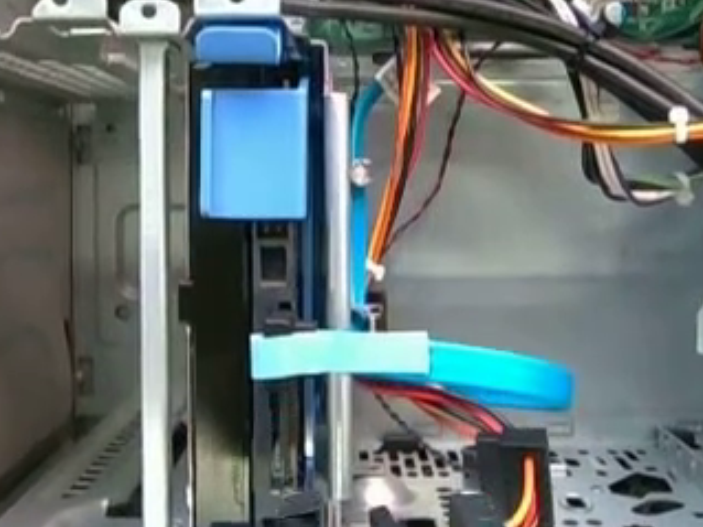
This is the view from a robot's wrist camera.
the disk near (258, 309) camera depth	18.3cm
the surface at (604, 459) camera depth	32.0cm
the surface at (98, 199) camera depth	32.8cm
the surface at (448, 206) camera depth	33.4cm
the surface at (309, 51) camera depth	18.5cm
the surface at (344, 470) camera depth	19.2cm
